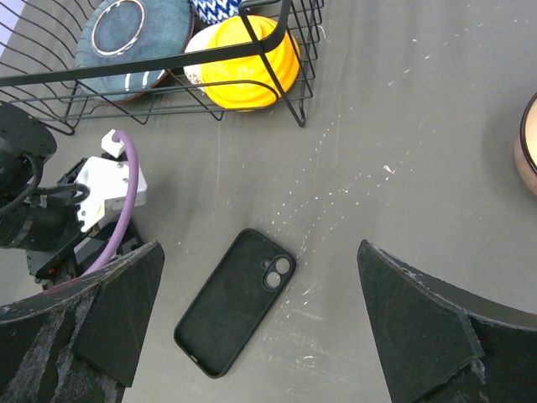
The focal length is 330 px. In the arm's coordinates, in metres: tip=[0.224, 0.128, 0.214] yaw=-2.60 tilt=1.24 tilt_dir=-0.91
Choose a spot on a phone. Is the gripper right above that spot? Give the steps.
Phone: at (222, 318)
Going straight down, the gripper lands at: (328, 290)
Error right in the picture ≈ -0.116 m
Error up in the picture ≈ -0.027 m
Picture right, in the arm's axes = (cos(yaw), sin(yaw)) = (cos(-2.60), sin(-2.60)) = (-0.857, -0.516)
Picture up, in the arm's axes = (-sin(yaw), cos(yaw)) = (0.516, -0.857)
Move = error right · picture right + error up · picture up = -0.116 · (-0.857, -0.516) + (-0.027) · (0.516, -0.857) = (0.085, 0.083) m
Target = tip + move = (0.224, 0.128) + (0.085, 0.083) = (0.309, 0.211) m
Distance to move = √(0.085² + 0.083²) = 0.119 m
Lined up (within 0.02 m)? 0.119 ≥ 0.02, so no
